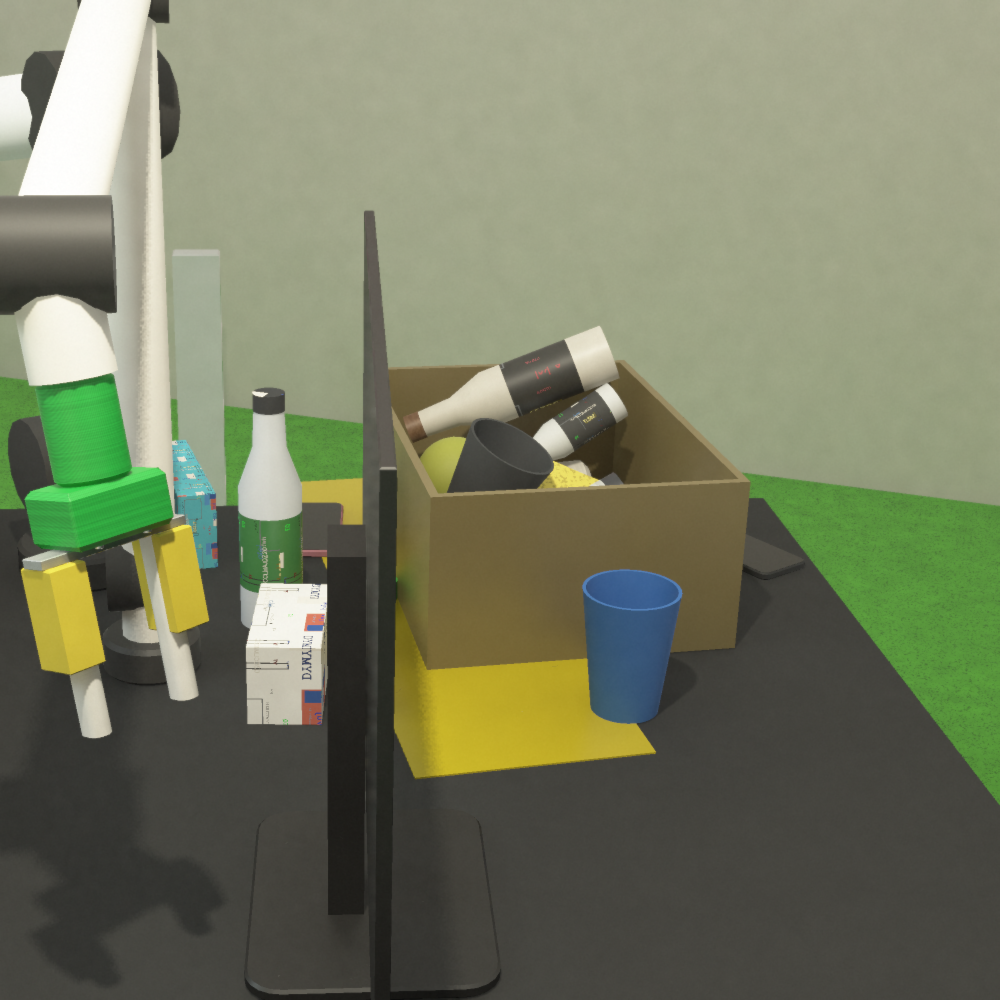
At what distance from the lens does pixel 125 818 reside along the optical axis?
4.174 ft

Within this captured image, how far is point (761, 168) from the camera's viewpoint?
14.560 feet

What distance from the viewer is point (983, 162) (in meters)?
4.272

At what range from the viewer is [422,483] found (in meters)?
1.495

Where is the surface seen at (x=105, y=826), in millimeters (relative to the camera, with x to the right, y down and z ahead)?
(-301, 249, 1261)

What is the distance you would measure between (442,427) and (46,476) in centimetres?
41.6

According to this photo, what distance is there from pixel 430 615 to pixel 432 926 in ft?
1.337

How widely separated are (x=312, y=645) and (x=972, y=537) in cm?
325.4

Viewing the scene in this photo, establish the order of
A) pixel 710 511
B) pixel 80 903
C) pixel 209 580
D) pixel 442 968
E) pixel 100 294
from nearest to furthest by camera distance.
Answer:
pixel 100 294 → pixel 442 968 → pixel 80 903 → pixel 710 511 → pixel 209 580

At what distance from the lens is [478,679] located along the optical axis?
150.6 cm

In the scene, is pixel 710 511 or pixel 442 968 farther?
pixel 710 511

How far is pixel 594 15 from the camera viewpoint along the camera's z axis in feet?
14.525

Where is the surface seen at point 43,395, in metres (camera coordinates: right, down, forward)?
(-0.258, -0.059, 0.934)

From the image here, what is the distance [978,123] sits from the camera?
13.922 ft

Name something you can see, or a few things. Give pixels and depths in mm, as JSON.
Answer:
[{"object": "cup", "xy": [493, 470], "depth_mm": 1574}, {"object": "bottle", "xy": [581, 422], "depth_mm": 1744}]

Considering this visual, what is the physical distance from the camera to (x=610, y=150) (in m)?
4.537

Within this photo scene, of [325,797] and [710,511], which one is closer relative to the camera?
[325,797]

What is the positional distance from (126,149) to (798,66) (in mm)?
3269
